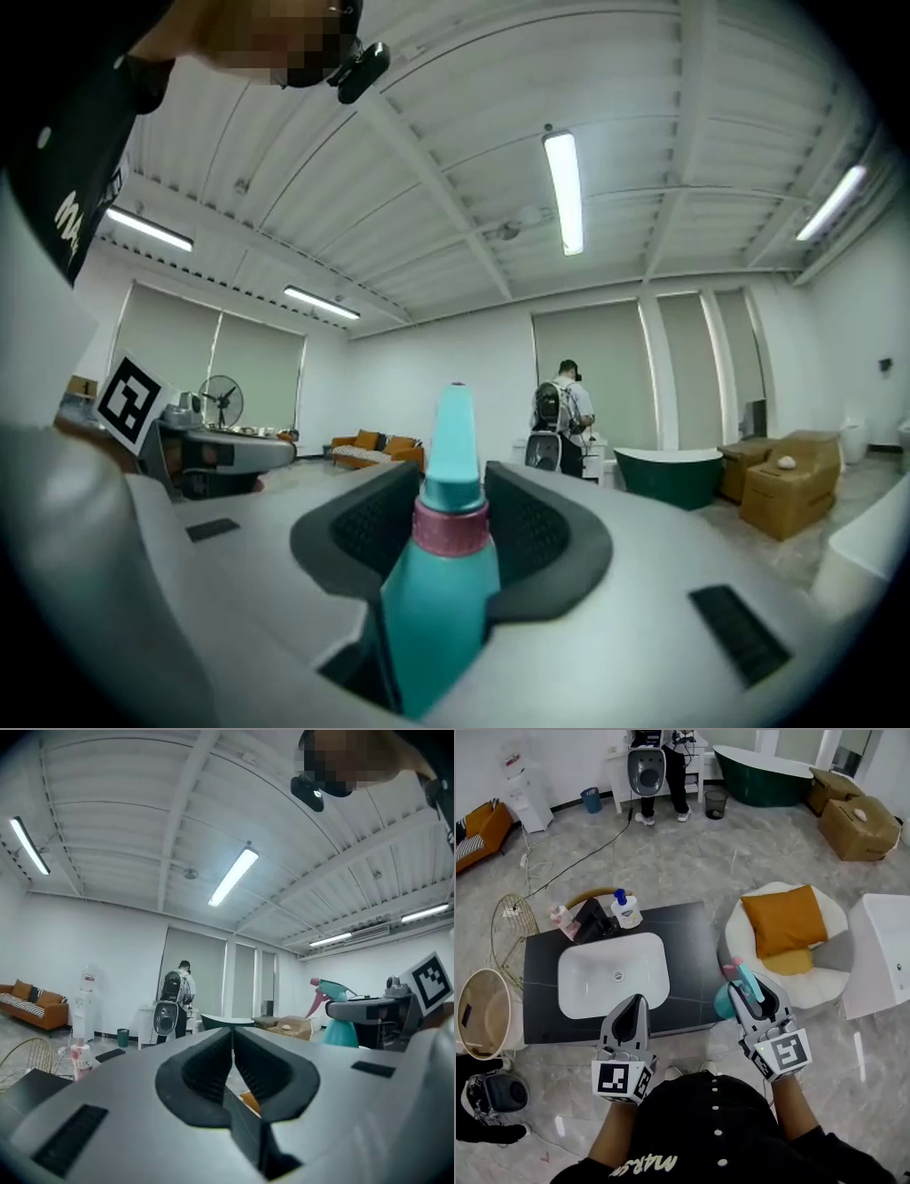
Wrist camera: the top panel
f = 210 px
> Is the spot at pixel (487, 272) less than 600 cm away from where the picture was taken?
yes
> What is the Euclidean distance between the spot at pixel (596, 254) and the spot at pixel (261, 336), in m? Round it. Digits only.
5.56
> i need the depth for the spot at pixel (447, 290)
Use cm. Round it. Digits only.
323
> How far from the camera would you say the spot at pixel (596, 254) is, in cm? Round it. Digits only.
216
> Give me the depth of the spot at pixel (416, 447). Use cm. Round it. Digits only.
332
